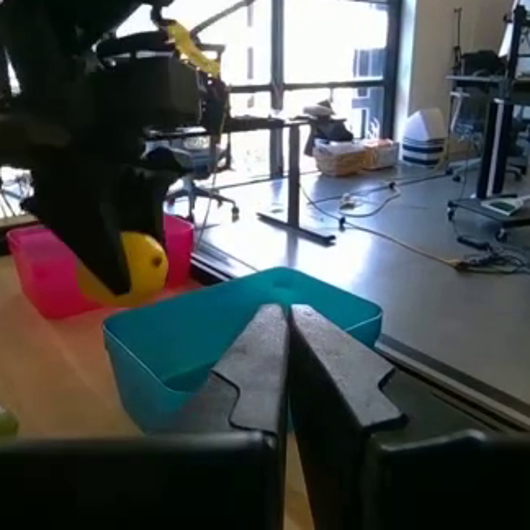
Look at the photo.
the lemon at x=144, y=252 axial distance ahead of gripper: 0.21 m.
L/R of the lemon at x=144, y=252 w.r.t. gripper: Left.
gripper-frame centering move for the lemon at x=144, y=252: Left: 0.07 m, then down: 0.07 m.
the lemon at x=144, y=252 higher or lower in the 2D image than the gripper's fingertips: Higher.
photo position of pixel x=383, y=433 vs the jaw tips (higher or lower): Lower.
